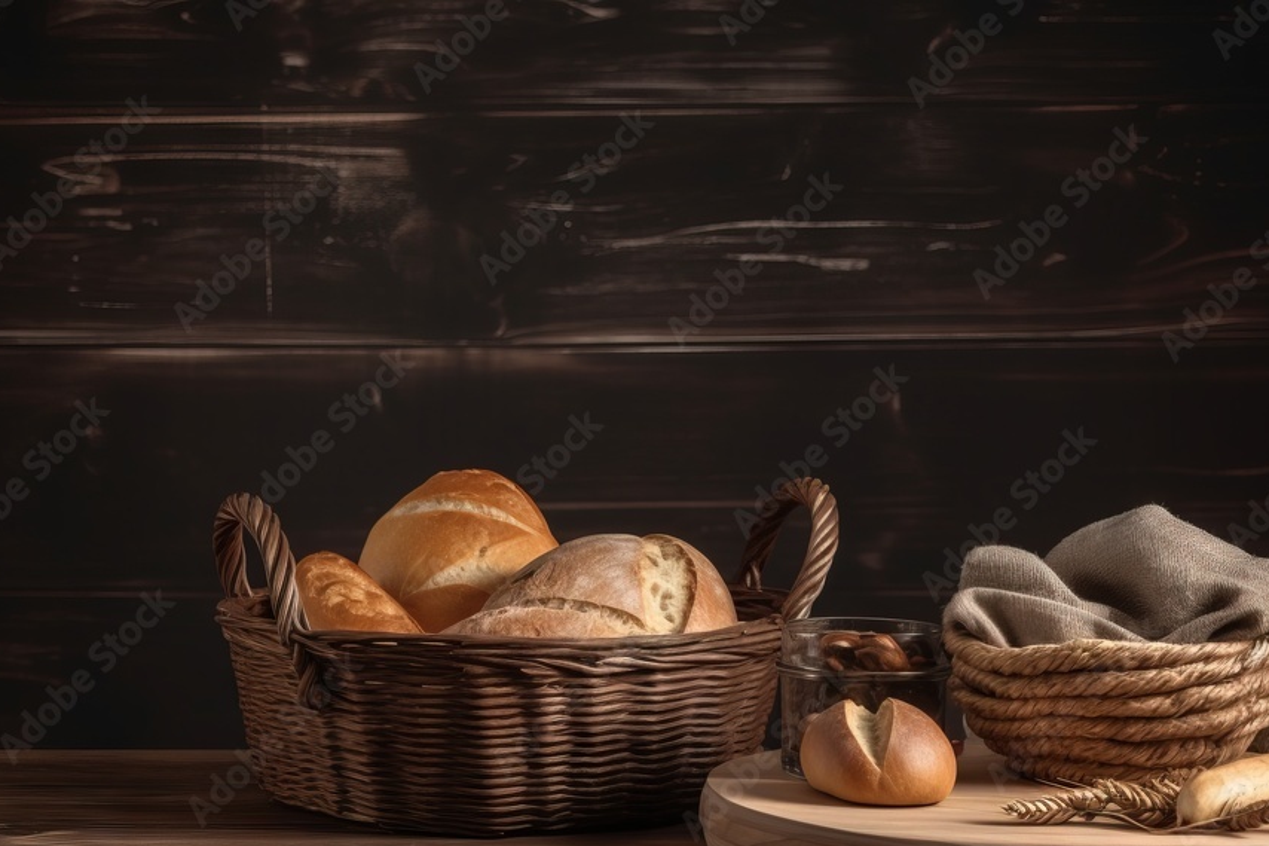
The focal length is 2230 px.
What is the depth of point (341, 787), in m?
1.350
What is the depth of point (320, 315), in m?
1.832
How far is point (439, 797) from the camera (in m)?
1.323
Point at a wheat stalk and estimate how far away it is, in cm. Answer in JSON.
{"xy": [1104, 802], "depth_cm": 118.4}
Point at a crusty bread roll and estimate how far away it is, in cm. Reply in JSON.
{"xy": [608, 591], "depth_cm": 134.1}
